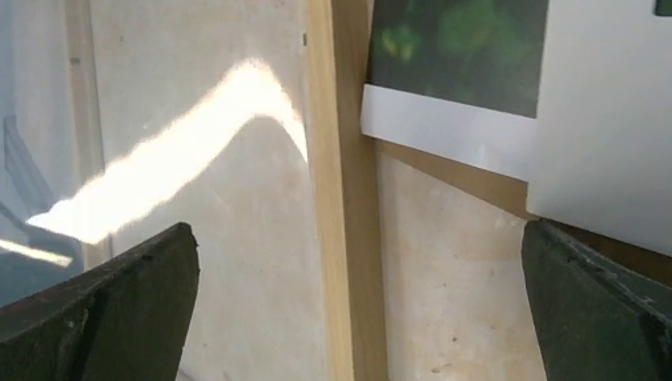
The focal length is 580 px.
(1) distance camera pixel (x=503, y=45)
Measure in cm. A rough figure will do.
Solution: 15 cm
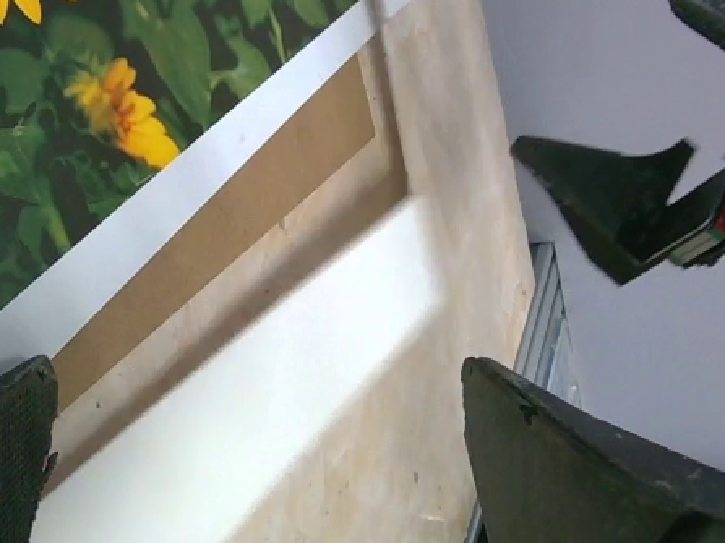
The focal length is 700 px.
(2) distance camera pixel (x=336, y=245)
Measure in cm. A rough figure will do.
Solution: 28 cm
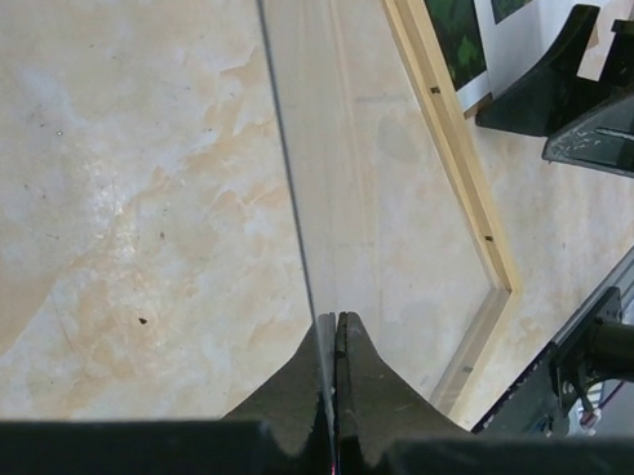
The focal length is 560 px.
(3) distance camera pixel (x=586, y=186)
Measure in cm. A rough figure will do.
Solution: 60 cm
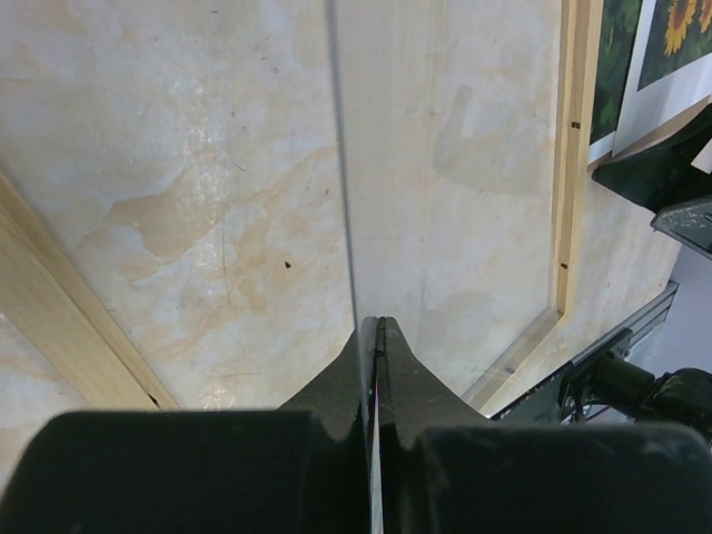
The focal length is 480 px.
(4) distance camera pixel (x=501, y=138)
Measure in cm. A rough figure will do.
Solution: 29 cm
